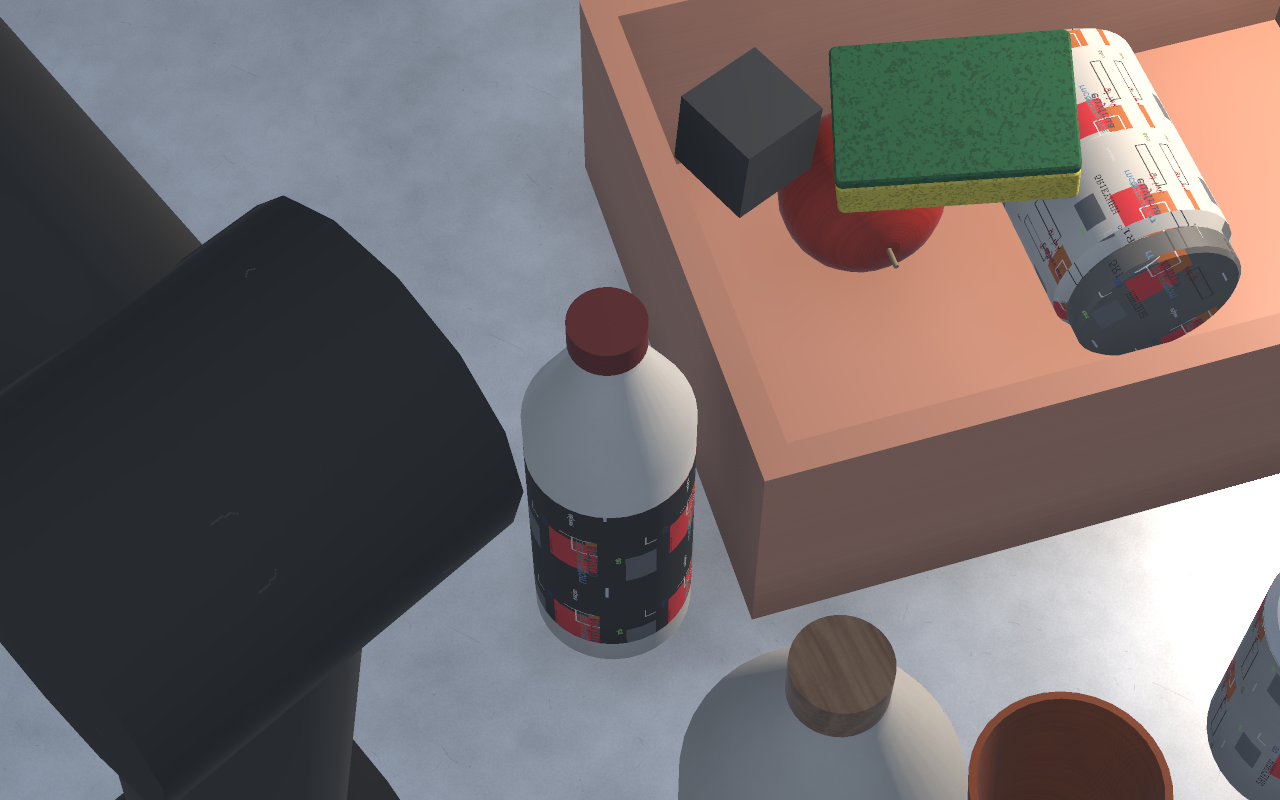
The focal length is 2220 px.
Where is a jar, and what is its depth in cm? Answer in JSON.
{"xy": [1128, 216], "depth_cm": 97.2}
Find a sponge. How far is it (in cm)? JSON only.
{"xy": [954, 121], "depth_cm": 96.4}
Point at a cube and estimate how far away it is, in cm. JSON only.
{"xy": [747, 131], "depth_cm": 96.1}
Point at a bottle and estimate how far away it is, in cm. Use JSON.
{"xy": [610, 482], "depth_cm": 82.9}
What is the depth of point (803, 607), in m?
0.967
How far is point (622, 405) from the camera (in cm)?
81.2
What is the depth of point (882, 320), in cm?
104.4
